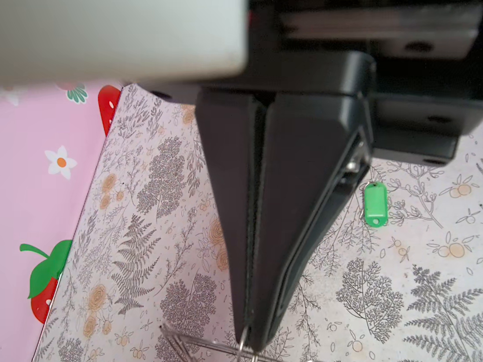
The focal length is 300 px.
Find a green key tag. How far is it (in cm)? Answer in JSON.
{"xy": [374, 191], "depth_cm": 32.0}
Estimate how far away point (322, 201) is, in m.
0.078
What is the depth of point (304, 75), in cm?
6.9
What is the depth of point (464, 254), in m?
0.264
